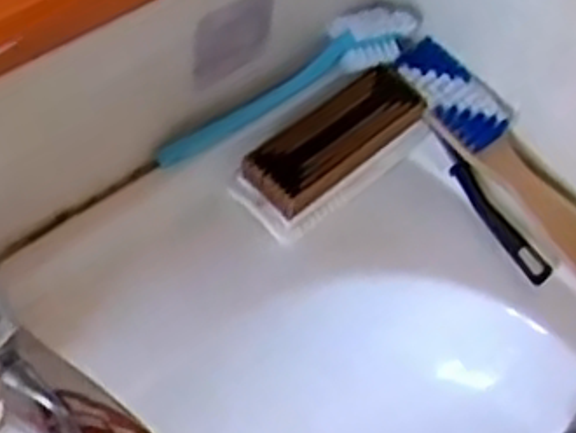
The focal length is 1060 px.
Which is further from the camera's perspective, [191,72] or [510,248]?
[510,248]

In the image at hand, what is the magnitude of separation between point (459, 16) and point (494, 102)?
2.56 inches

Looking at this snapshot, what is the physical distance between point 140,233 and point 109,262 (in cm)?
2.9

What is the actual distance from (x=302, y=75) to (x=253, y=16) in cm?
7.3

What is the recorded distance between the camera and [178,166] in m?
0.71

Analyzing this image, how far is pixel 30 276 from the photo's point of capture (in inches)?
27.39

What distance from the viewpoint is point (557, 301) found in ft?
2.38

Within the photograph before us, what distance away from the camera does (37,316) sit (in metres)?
0.69

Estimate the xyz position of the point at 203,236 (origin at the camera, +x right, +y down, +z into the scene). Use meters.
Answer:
(-0.057, 0.013, 0.715)

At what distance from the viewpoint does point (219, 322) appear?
0.72 m

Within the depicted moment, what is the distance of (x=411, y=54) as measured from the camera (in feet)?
2.51

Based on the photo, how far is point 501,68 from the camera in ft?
2.40

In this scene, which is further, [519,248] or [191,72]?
[519,248]

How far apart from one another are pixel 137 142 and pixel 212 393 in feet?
0.59

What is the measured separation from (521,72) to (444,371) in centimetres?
20.7

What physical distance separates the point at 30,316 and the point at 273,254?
165 millimetres

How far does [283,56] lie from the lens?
73.3 centimetres

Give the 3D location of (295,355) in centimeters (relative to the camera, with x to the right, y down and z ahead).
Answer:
(0.5, 9.3, 71.9)

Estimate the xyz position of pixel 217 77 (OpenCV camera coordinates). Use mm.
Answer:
(-47, -92, 694)

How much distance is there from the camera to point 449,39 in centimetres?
75.6
